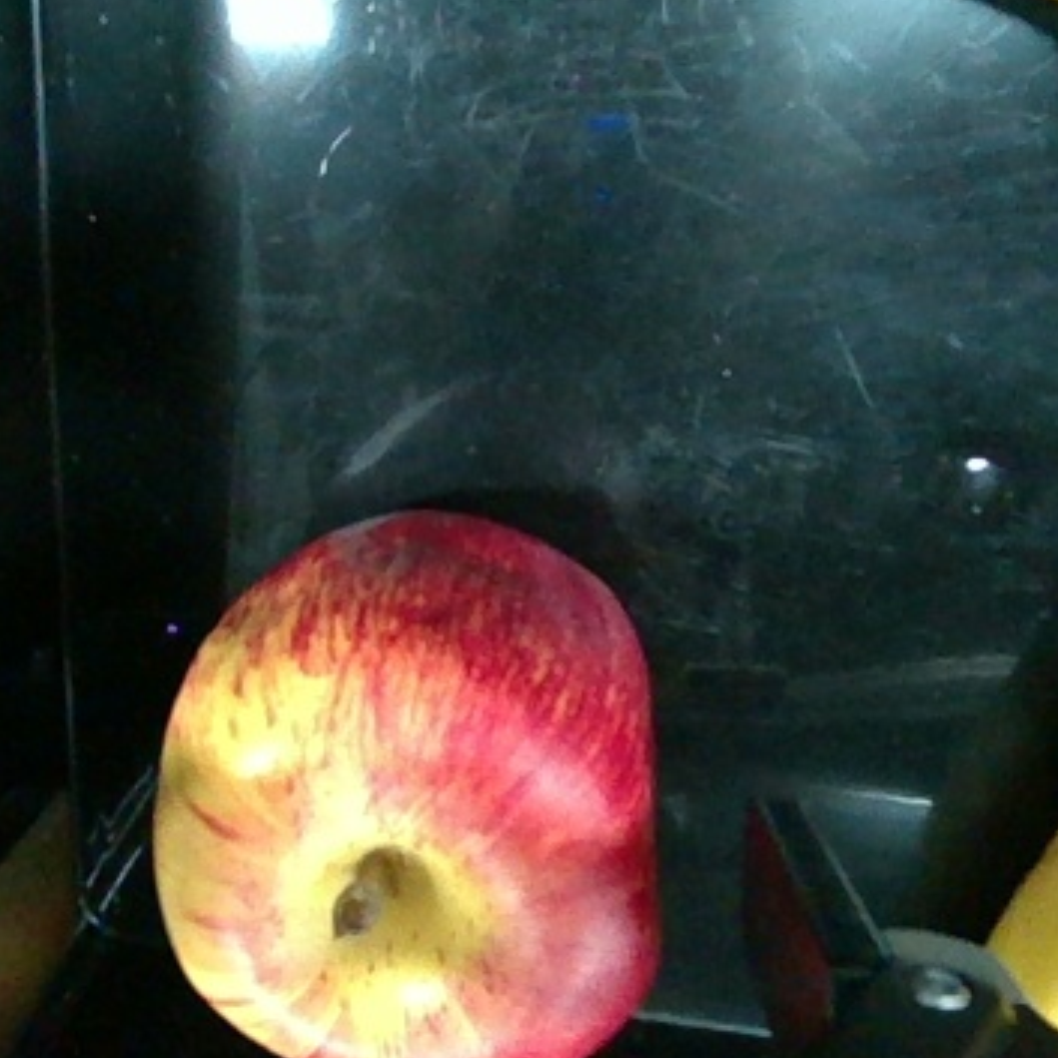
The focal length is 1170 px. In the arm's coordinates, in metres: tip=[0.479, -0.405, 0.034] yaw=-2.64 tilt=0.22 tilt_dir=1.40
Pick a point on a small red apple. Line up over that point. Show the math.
Small red apple: at (412, 804)
Spot straight below the gripper: (407, 859)
Error right in the picture: about 0.007 m
Error up in the picture: about 0.028 m
Picture right, in the arm's axes = (cos(yaw), sin(yaw)) = (cos(-2.64), sin(-2.64)) = (-0.877, -0.481)
Picture up, in the arm's axes = (-sin(yaw), cos(yaw)) = (0.481, -0.877)
Move = error right * picture right + error up * picture up = 0.007 * (-0.877, -0.481) + 0.028 * (0.481, -0.877) = (0.007, -0.028) m
Target = tip + move = (0.479, -0.405) + (0.007, -0.028) = (0.486, -0.433) m
Distance to move = sqrt(0.007^2 + (-0.028)^2) = 0.029 m
Lined up to begin with (within 0.02 m)? 0.029 >= 0.02, so no
